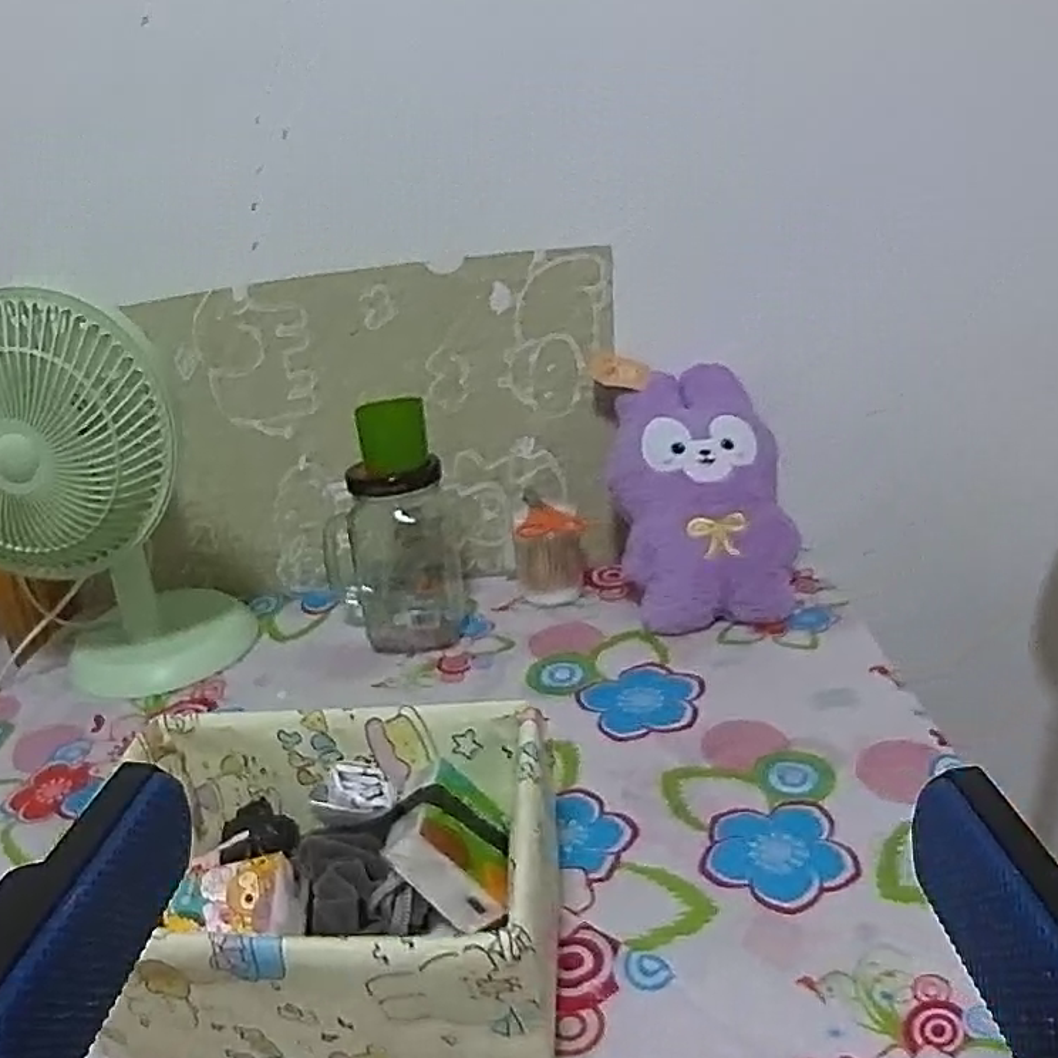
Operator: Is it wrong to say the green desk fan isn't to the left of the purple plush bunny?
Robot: Yes
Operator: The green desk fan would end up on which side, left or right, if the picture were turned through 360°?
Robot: Left
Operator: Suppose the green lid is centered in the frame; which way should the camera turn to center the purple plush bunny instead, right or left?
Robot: Right
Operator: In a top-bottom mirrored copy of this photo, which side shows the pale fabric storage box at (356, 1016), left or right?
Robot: Left
